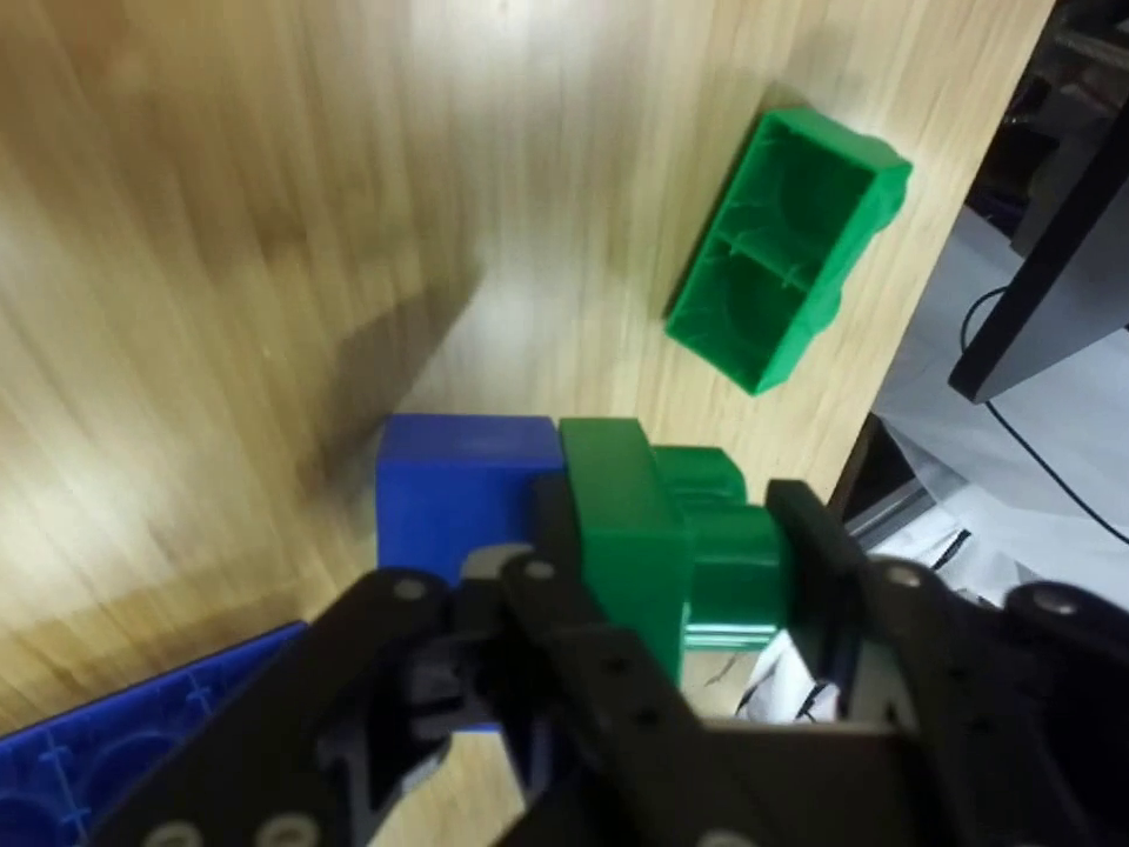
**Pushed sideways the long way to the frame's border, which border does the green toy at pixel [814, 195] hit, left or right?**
left

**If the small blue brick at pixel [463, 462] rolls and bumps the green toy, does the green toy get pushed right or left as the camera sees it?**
right

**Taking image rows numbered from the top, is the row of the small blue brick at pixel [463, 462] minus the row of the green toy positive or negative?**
positive

